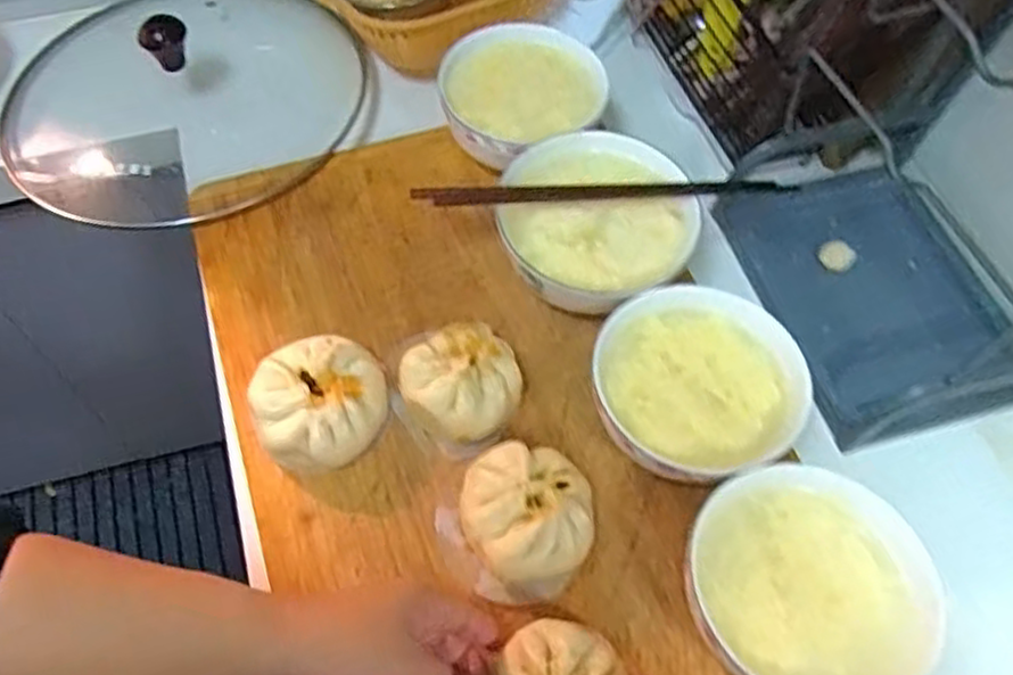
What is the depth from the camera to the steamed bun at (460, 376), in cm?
52.3
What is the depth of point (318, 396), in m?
0.50
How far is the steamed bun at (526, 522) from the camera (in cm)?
48.2
